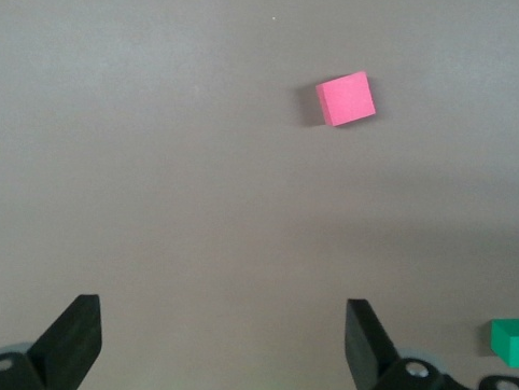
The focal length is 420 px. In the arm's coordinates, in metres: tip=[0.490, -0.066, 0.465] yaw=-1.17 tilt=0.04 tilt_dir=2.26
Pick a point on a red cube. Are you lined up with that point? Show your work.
Red cube: at (346, 99)
Where the gripper would land: (255, 174)
Error right in the picture ≈ 0.123 m
Error up in the picture ≈ 0.106 m
Picture right, in the arm's axes = (cos(yaw), sin(yaw)) = (cos(-1.17), sin(-1.17)) = (0.390, -0.921)
Picture up, in the arm's axes = (-sin(yaw), cos(yaw)) = (0.921, 0.390)
Move = error right × picture right + error up × picture up = 0.123 × (0.390, -0.921) + 0.106 × (0.921, 0.390) = (0.146, -0.072) m
Target = tip + move = (0.490, -0.066) + (0.146, -0.072) = (0.636, -0.138) m
Length of the move = √(0.146² + (-0.072)²) = 0.163 m
Lined up (within 0.02 m)? 0.163 ≥ 0.02, so no
